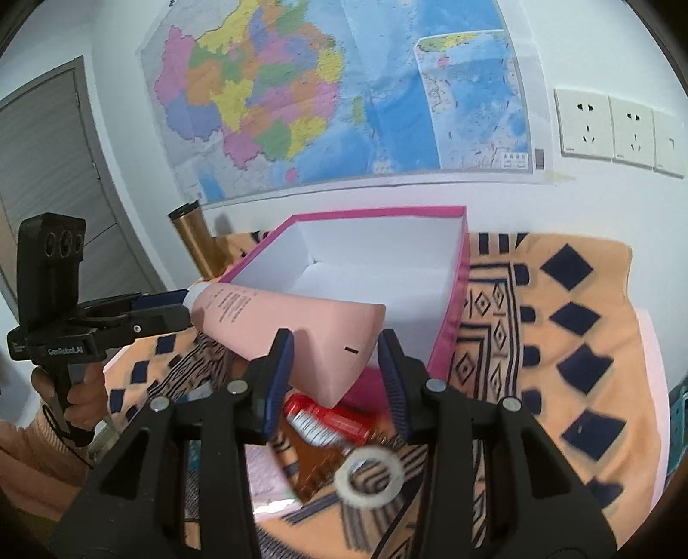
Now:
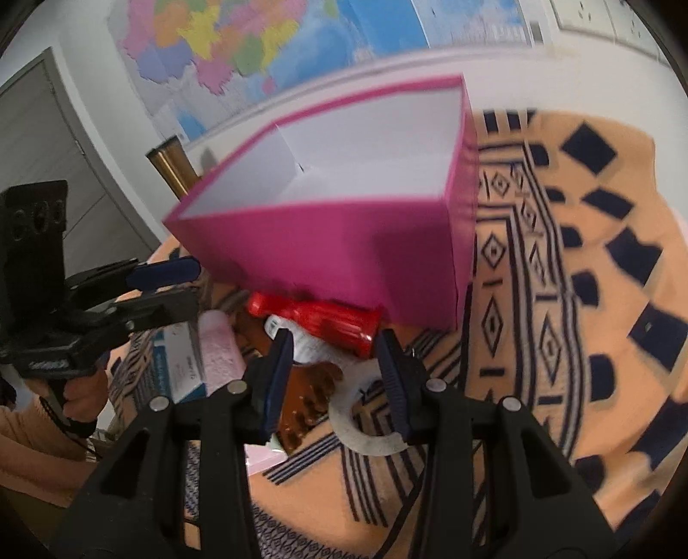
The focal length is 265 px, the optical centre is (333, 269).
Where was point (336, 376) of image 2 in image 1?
[341, 457]
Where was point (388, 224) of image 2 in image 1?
hidden
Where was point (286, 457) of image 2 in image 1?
[300, 506]
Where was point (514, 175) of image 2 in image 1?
[496, 293]
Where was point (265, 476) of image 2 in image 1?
[282, 519]
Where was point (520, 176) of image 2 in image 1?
[502, 294]
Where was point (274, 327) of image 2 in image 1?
[294, 415]
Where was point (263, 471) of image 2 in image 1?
[281, 516]
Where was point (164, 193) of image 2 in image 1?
[174, 239]
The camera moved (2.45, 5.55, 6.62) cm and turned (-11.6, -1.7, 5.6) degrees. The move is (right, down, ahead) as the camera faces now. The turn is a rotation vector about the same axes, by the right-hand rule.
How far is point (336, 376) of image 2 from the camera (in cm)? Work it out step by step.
Same point in image 1: (341, 457)
Lens distortion: too large to triangulate
Estimated depth: about 14.5 cm
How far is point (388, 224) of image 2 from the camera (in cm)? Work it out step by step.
Same point in image 1: hidden, so can't triangulate
Estimated depth: about 11.0 cm
